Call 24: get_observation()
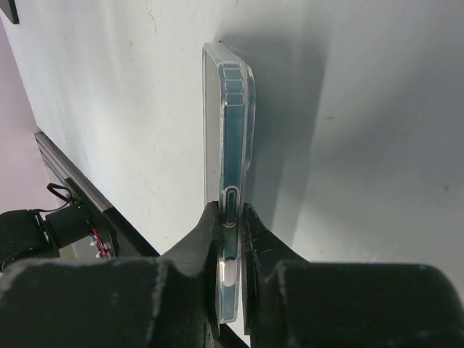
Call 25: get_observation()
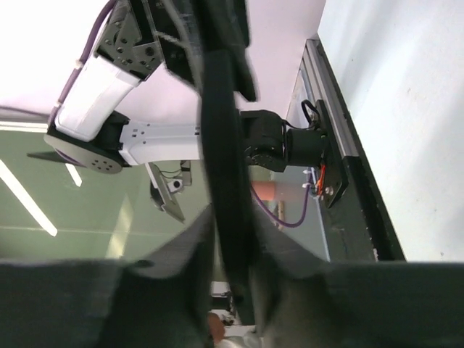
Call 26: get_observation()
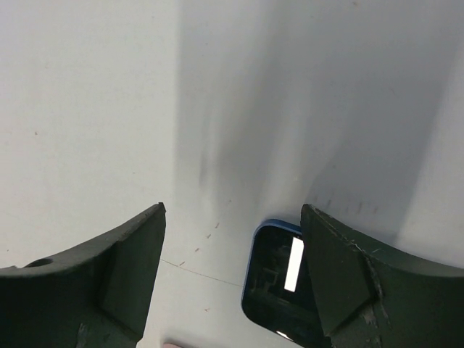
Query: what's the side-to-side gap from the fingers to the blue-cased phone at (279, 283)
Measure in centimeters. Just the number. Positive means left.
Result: -2.8
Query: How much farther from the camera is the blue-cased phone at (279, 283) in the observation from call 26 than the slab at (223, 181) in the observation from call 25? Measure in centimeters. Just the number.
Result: 7.6
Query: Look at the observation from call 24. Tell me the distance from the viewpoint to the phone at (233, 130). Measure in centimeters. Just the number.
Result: 10.6
